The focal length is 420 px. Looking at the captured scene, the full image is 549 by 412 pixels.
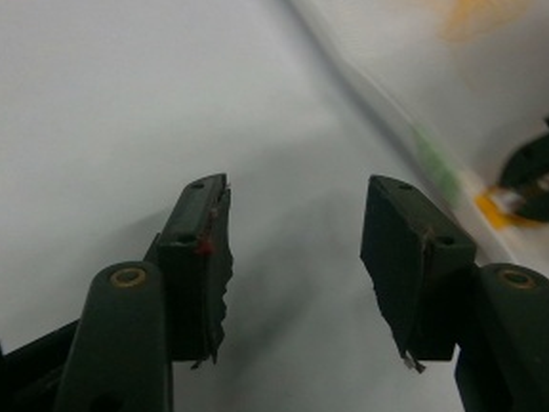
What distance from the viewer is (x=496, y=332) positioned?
63 mm

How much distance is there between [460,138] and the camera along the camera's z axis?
171mm

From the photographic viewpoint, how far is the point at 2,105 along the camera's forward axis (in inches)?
5.90

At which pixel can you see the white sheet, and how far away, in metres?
[44, 90], 0.154 metres

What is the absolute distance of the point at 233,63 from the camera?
6.69 inches

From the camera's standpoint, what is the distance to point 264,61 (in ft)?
0.566

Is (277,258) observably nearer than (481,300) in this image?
No

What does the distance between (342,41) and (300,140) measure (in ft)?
0.174

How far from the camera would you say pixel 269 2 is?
0.183m

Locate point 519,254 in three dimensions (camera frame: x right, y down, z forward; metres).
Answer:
(0.088, 0.017, 0.152)

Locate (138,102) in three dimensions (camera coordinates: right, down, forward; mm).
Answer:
(-53, -40, 158)

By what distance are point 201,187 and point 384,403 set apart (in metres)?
0.088

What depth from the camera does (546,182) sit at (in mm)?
154

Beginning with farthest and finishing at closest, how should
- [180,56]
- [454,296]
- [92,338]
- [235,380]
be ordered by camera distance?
[180,56], [235,380], [454,296], [92,338]

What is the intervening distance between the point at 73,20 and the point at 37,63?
0.083 feet

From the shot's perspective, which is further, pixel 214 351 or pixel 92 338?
pixel 214 351

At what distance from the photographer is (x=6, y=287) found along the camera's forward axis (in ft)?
0.422

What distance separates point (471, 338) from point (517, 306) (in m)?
0.011
